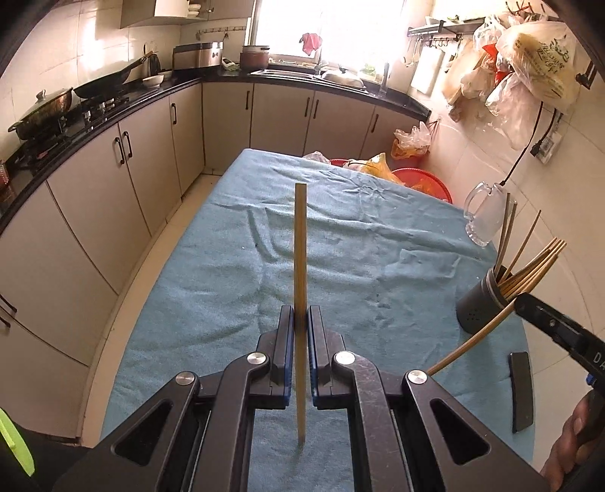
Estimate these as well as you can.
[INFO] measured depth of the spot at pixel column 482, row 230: 44 cm
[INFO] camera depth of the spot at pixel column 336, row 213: 42 cm
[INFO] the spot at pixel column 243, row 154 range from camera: 50 cm
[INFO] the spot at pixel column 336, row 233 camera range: 38 cm
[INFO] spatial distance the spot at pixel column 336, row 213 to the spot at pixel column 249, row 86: 120 cm
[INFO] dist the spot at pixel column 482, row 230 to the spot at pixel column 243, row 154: 61 cm
